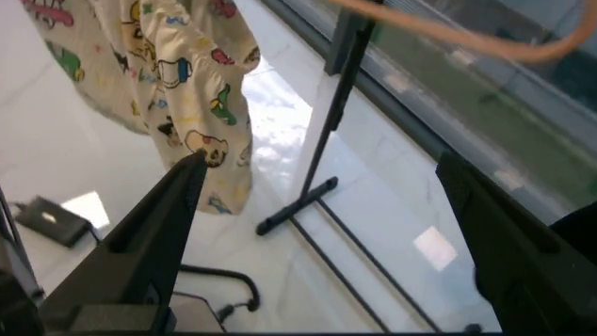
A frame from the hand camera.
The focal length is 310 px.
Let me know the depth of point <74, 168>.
approx. 114 cm
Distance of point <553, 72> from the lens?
approx. 102 cm
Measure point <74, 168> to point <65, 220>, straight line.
approx. 22 cm
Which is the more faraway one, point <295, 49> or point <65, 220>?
point <295, 49>
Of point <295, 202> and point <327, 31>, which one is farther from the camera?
point <327, 31>
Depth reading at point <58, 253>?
approx. 98 cm
